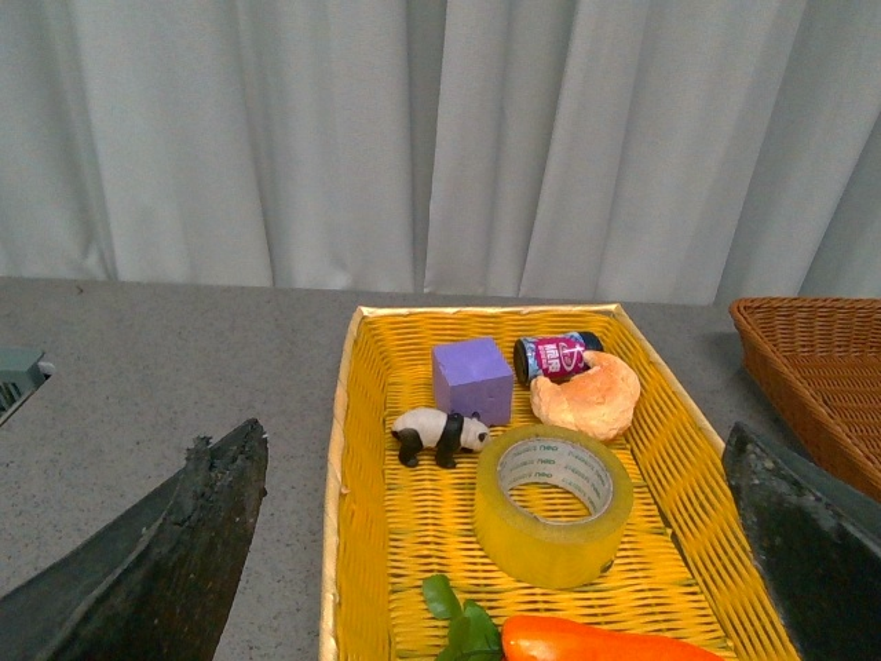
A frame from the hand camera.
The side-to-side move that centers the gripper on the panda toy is 23 mm to the left.
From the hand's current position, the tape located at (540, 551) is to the right.
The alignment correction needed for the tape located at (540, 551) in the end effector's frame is 54 mm to the right and 225 mm down.
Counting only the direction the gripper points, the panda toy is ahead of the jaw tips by 267 mm.
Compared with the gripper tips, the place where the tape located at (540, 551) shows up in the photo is lower.
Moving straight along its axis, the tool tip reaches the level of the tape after 156 mm.
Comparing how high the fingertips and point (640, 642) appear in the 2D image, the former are higher.
